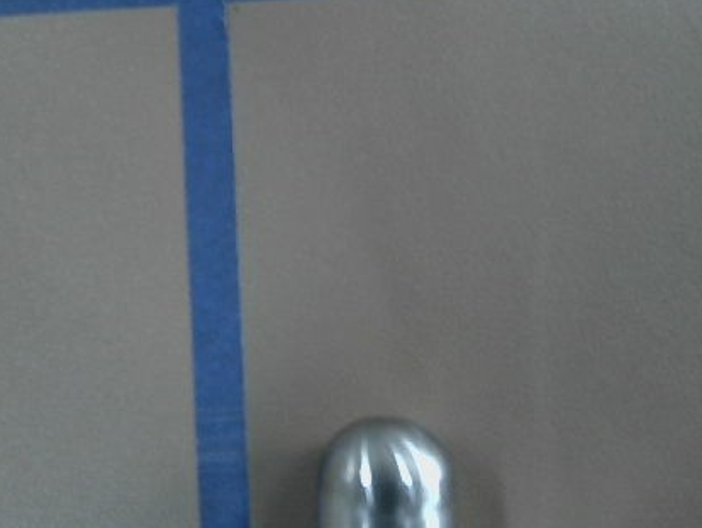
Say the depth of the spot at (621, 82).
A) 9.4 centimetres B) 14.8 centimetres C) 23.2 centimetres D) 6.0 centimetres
B)
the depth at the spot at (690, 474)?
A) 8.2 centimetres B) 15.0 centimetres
B)
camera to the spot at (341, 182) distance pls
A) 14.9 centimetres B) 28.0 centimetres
A)
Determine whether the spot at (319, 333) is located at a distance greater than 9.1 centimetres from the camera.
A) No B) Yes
B)
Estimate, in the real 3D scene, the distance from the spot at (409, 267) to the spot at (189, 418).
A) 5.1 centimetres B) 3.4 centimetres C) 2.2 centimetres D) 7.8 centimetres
A)
